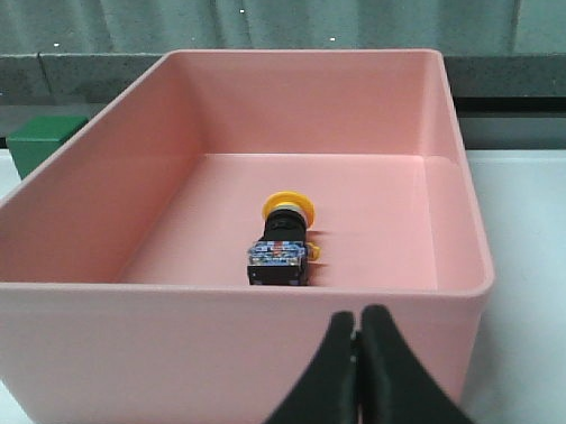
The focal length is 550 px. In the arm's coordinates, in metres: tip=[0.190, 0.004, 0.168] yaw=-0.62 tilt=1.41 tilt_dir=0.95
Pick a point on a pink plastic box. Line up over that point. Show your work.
Pink plastic box: at (459, 158)
Going straight down, the gripper lands: below the image
Gap right in the image ≈ 0.054 m
Gap up in the image ≈ 0.200 m
Image right, in the arm's axes = (cos(yaw), sin(yaw)) = (cos(-0.62), sin(-0.62)) = (0.814, -0.581)
Image up, in the arm's axes = (-sin(yaw), cos(yaw)) = (0.581, 0.814)
Move = gap right * image right + gap up * image up = 0.054 * (0.814, -0.581) + 0.200 * (0.581, 0.814) = (0.160, 0.131) m
Target = tip + move = (0.190, 0.004) + (0.160, 0.131) = (0.350, 0.135) m
Distance to move = sqrt(0.160^2 + 0.131^2) = 0.207 m
Lined up before the move (within 0.02 m)? 0.207 >= 0.02, so no
